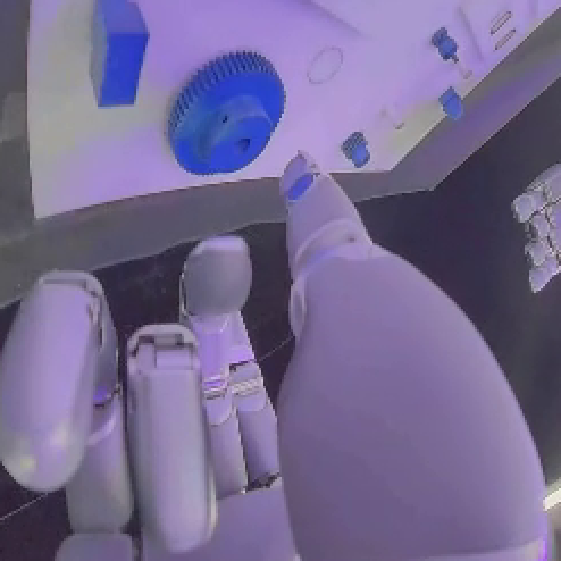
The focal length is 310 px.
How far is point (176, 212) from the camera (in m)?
0.199
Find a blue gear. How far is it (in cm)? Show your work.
Location: (230, 110)
Endpoints: (178, 162), (274, 66)
Span in pixels = √((274 - 178)² + (162 - 66)²) = 136 px
Physical span ≈ 5.8 cm
Depth = focal length · physical span / span in pixels = 310 · 5.8 / 136 = 13.2 cm
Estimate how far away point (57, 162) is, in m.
0.101
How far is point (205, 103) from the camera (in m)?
0.116
